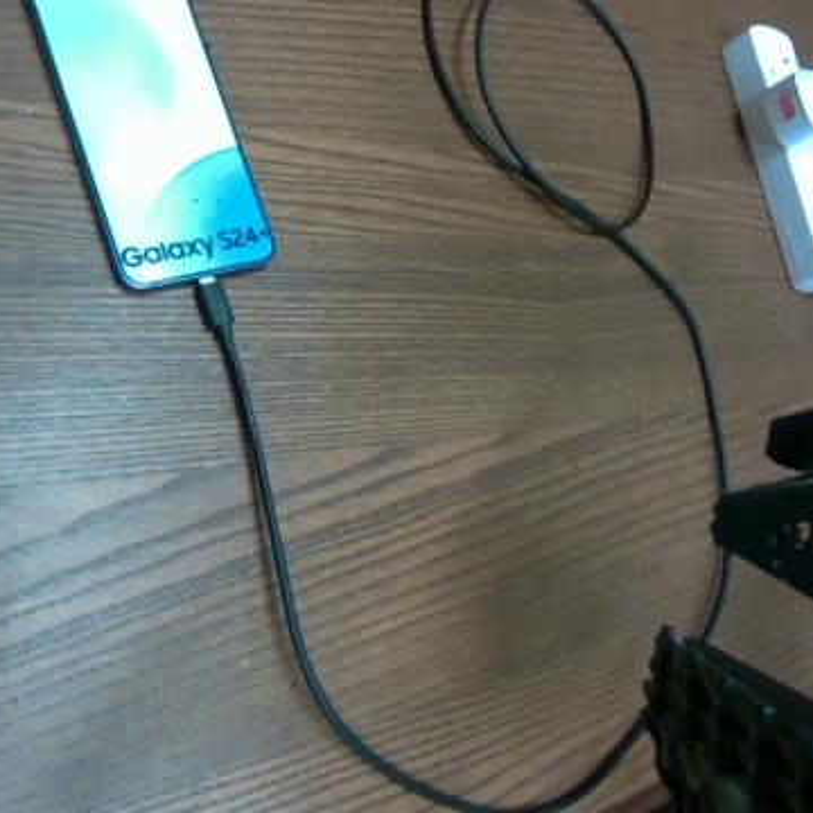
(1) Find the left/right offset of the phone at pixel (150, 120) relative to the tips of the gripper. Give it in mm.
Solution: 70 millimetres to the left.
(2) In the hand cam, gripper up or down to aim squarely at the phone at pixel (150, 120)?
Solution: Shift up, then it points at the phone at pixel (150, 120).
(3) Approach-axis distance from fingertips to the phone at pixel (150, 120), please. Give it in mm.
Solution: About 278 millimetres along the axis.
